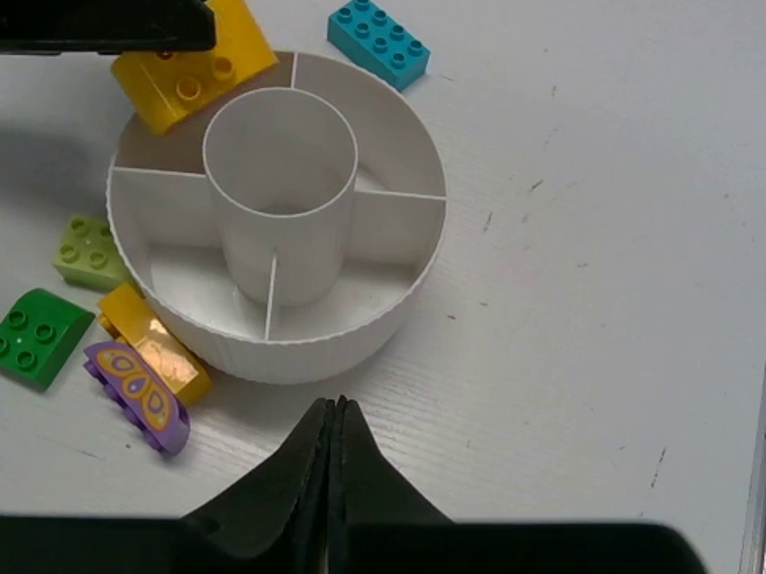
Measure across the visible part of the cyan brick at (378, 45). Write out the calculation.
Actual span ≈ 6.9 cm
Endpoints: (337, 9), (417, 78)
Apparent span = √((417 − 337)² + (78 − 9)²) = 106 px
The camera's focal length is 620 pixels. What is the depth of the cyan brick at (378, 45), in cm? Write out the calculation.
Depth = focal length × actual span ÷ apparent span = 620 × 6.9 ÷ 106 = 40.4 cm
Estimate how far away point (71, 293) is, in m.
0.34
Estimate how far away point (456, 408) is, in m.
0.34
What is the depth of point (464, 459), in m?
0.33
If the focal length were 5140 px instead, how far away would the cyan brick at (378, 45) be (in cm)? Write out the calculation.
Depth = focal length × actual span ÷ apparent span = 5140 × 6.9 ÷ 106 = 334.6 cm
